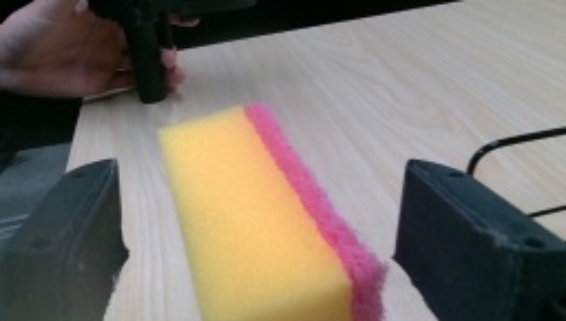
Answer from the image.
the point at [224, 182] / the sponge near [270, 255] distance ... 2.5 centimetres
the point at [536, 142] / the point at [87, 83] distance ... 32.7 centimetres
the point at [211, 142] / the point at [211, 52] distance ... 37.7 centimetres
